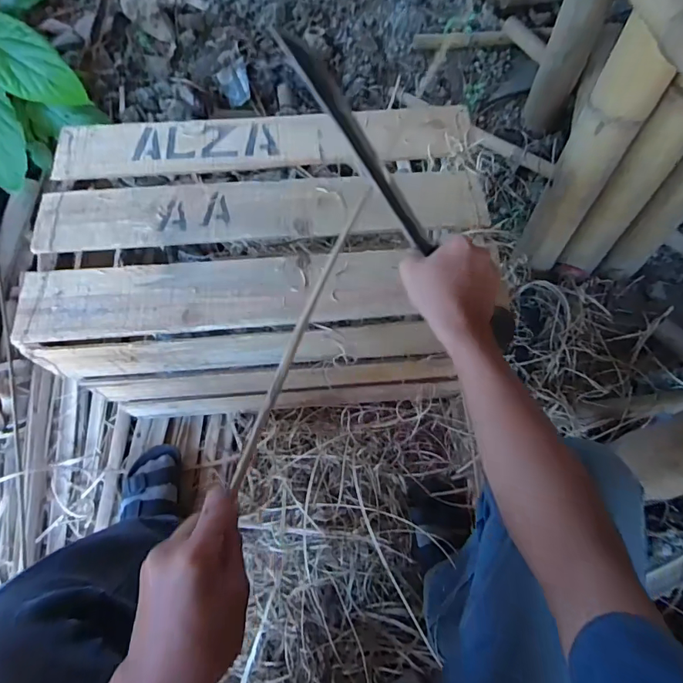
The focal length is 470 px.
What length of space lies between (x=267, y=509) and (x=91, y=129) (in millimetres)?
645

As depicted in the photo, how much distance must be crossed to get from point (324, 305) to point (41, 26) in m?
1.399

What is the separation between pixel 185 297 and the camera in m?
0.564

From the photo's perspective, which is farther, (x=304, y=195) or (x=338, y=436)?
(x=338, y=436)

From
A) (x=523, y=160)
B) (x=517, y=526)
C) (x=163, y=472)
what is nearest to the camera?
(x=517, y=526)

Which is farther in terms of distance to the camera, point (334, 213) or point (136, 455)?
point (136, 455)

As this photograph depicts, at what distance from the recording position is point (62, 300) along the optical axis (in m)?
0.569

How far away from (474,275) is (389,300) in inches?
4.81

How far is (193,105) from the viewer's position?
1.201m

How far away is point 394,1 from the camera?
133.3 centimetres

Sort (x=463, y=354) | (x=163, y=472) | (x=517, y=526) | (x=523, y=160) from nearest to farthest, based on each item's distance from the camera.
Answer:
(x=517, y=526)
(x=463, y=354)
(x=163, y=472)
(x=523, y=160)

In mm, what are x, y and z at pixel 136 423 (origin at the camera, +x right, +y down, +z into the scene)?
(-380, 152, 870)

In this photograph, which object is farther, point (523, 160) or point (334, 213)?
point (523, 160)

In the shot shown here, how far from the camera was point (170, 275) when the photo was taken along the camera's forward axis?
1.888 ft

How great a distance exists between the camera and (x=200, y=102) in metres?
1.200

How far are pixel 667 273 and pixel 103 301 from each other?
1.072 metres

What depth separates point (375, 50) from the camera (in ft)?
4.196

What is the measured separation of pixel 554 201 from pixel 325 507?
2.137 ft

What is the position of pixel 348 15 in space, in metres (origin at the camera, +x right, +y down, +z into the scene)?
(0.021, -0.930, 1.319)

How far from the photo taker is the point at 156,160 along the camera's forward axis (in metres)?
0.647

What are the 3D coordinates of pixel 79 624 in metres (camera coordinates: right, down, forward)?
(-0.218, 0.235, 0.393)

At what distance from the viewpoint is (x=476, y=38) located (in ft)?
4.104

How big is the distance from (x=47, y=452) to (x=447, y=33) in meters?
1.363
